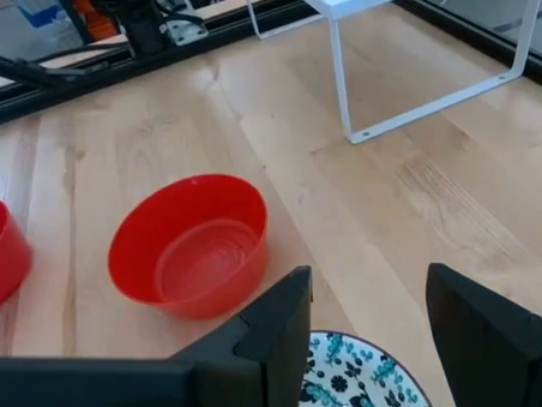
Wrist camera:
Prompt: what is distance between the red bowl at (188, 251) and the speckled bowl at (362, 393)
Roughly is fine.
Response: roughly 19 centimetres

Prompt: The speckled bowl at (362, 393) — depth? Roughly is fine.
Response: roughly 20 centimetres

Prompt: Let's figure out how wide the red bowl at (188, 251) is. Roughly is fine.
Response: roughly 11 centimetres

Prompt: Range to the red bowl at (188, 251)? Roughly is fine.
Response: roughly 32 centimetres

